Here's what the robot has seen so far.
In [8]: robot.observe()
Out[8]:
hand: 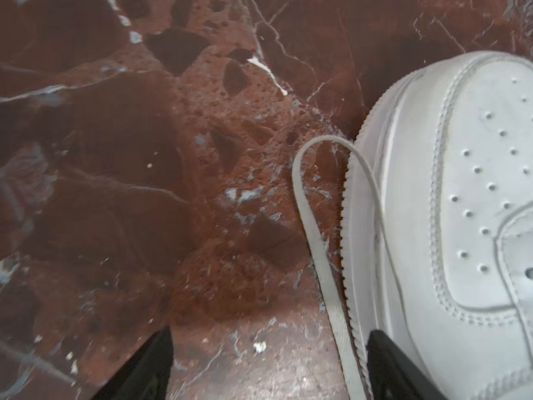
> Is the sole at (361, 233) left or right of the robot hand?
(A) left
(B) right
(B) right
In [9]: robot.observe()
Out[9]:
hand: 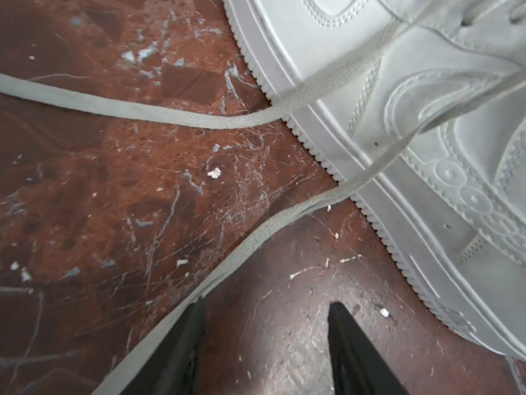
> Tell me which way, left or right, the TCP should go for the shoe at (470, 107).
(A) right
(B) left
(A) right
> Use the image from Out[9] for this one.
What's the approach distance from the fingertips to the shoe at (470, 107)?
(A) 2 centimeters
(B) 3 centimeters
(B) 3 centimeters
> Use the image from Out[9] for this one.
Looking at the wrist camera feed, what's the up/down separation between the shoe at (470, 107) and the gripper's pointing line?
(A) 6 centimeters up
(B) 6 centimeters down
(A) 6 centimeters up
